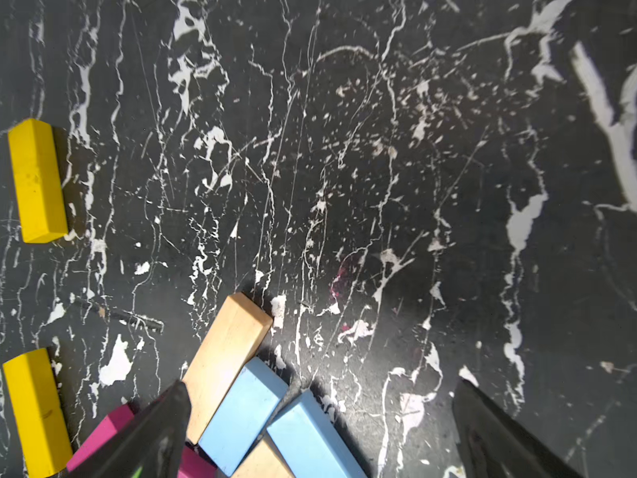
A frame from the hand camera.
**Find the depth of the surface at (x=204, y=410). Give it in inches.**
6.7 in

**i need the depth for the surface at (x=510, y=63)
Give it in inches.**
5.4 in

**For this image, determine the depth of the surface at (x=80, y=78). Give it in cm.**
22.2 cm

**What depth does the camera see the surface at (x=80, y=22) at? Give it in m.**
0.223 m

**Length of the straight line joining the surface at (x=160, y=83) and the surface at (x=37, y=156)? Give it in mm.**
116 mm

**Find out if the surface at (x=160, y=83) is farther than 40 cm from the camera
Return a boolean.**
false

